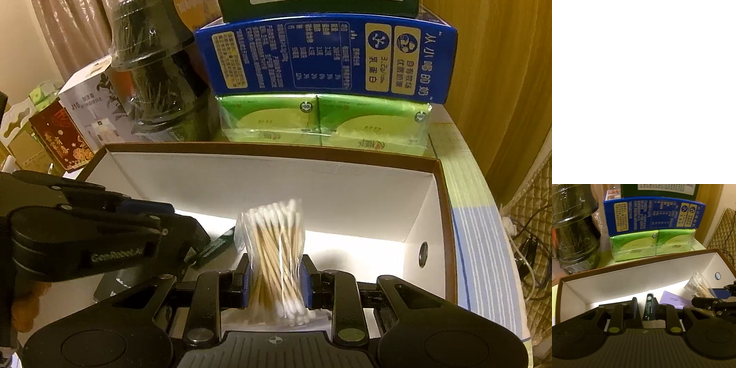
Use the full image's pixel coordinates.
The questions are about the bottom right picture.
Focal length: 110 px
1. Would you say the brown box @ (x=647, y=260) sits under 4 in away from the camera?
No
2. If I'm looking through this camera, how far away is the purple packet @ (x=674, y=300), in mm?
238 mm
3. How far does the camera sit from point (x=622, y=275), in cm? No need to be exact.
18 cm
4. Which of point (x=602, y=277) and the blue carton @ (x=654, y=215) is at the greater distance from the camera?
The blue carton @ (x=654, y=215)
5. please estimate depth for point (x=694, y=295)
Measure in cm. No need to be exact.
15 cm
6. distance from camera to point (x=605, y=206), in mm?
174 mm
